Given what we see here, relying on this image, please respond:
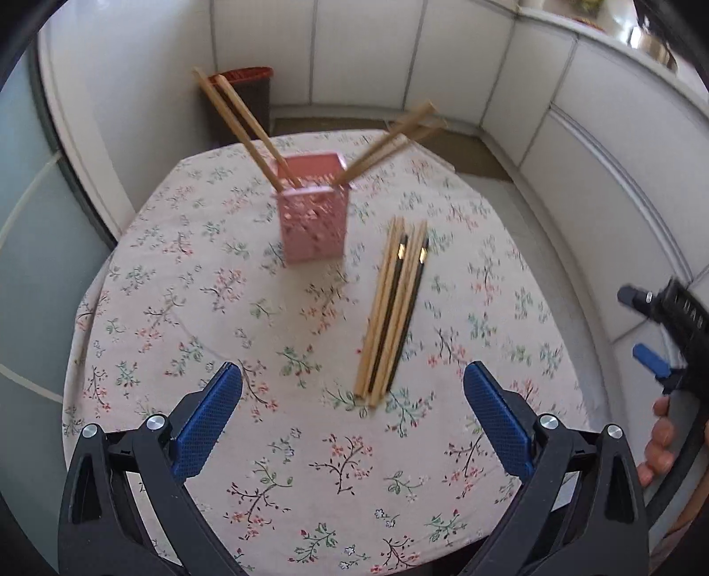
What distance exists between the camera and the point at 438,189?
0.412 metres

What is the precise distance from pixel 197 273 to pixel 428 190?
1.168 feet

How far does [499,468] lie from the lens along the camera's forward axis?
202mm

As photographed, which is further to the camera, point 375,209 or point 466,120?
point 466,120

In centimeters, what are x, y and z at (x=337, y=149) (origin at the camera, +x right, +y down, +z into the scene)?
(-2.9, -24.0, 42.4)

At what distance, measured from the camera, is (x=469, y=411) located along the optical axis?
23.4cm

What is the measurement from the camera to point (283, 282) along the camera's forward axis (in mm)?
291

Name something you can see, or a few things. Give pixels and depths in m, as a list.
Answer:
- pink perforated holder (312, 212): 0.251 m
- floral tablecloth (275, 461): 0.196 m

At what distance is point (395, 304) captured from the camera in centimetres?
28.5

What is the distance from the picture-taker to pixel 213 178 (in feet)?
1.238

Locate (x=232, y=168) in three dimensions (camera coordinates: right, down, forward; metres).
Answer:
(-0.203, -0.202, 0.390)

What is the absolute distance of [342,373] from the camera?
0.247 meters

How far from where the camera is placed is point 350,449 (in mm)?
210

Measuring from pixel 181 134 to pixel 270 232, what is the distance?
2.239 ft

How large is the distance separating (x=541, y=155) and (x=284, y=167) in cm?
92.9

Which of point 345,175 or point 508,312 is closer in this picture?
point 345,175

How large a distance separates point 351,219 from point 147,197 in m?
0.574

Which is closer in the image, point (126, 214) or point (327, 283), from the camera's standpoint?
point (327, 283)
